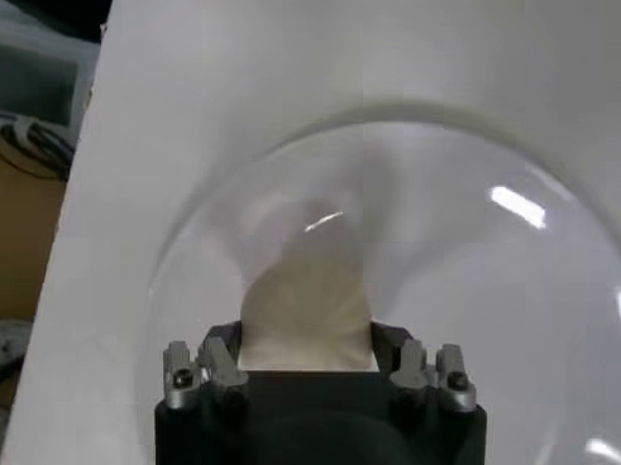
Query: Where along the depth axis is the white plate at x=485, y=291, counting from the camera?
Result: 11 inches.
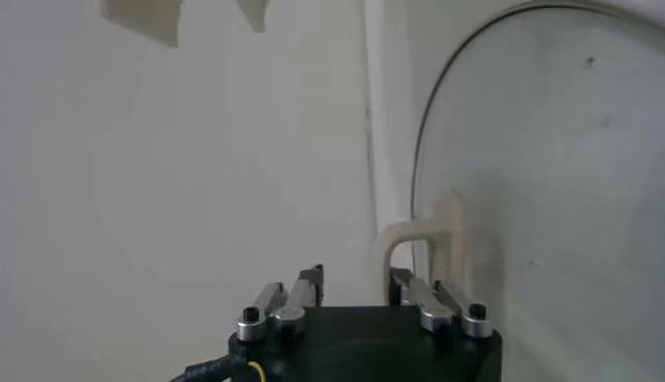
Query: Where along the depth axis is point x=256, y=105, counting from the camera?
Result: 20 inches.
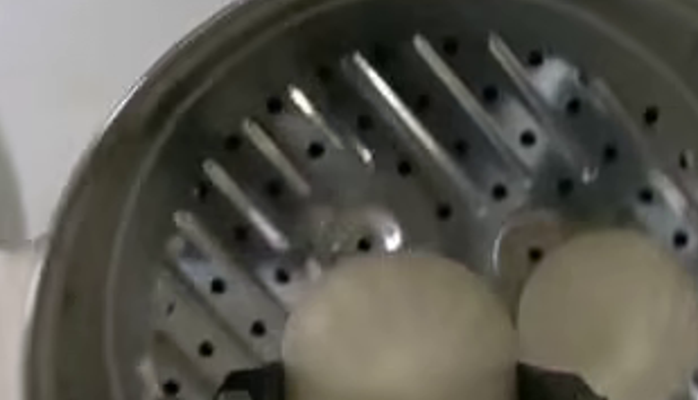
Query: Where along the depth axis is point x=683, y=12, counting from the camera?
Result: 9 inches.
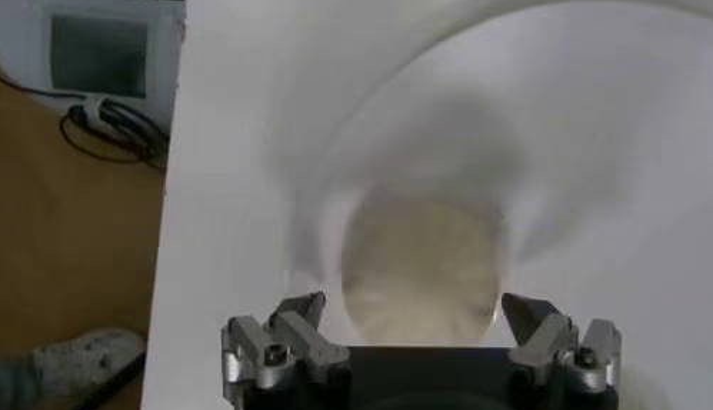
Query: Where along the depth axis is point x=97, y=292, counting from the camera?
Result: 42 inches.
